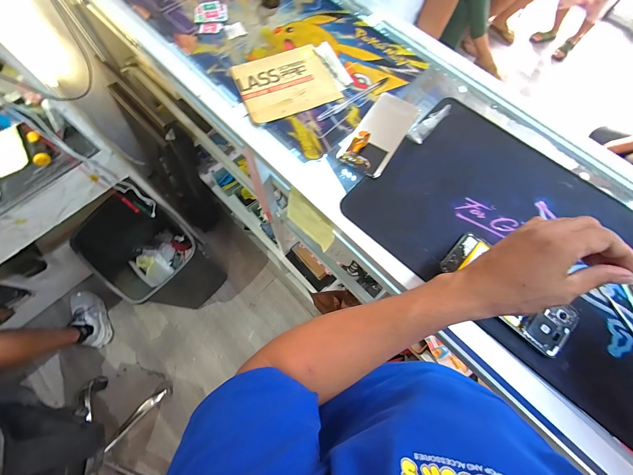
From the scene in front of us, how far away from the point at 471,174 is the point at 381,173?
0.13 meters

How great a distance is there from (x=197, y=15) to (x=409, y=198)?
0.53 m

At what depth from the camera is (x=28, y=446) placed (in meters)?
0.65

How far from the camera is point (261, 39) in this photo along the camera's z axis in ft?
1.74

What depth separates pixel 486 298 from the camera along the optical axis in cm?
27.2

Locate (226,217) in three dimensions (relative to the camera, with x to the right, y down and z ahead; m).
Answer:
(-0.475, -0.103, 1.495)

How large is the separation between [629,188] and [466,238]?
30.2cm

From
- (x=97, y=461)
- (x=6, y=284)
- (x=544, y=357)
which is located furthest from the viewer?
(x=6, y=284)

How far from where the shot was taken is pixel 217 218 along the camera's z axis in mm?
1485

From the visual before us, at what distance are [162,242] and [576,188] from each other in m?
1.43

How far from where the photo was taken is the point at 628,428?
1.045 feet

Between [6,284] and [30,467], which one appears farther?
[6,284]

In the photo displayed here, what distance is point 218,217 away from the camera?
148.6cm

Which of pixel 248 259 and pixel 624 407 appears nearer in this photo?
pixel 624 407

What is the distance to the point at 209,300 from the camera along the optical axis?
4.534 feet

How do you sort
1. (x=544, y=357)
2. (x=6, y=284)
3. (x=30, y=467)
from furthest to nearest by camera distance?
(x=6, y=284)
(x=30, y=467)
(x=544, y=357)

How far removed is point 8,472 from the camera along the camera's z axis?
605 mm

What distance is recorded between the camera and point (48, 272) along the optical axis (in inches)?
51.22

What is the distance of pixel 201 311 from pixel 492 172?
4.348 feet

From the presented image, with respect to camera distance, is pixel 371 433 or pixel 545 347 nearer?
pixel 371 433

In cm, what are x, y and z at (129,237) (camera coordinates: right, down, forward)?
(-81.1, -0.1, 123.1)

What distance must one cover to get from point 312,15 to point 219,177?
828 millimetres

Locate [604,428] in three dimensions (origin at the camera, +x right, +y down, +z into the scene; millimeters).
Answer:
(321, 213, 317)
